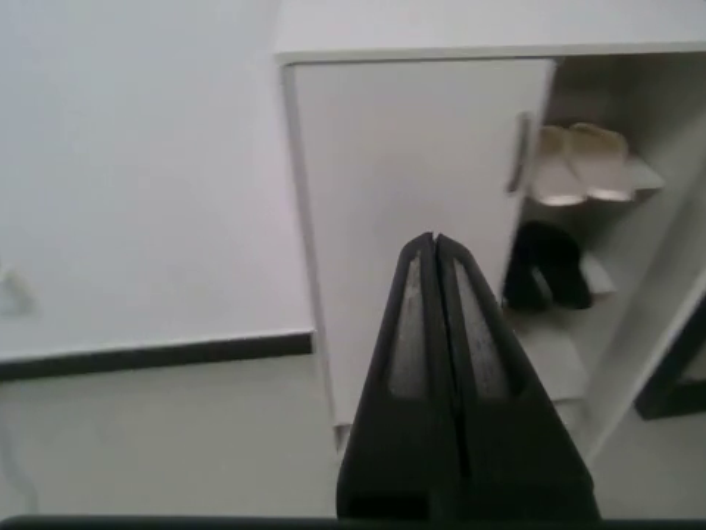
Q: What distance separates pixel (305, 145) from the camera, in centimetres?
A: about 40.2 centimetres
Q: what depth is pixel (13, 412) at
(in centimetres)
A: about 89.5 centimetres
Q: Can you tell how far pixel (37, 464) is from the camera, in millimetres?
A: about 827 millimetres
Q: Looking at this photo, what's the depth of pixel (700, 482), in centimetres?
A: about 76.1 centimetres
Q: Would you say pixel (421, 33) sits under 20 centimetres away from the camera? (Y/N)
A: N
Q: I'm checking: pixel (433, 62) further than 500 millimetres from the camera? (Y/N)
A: N
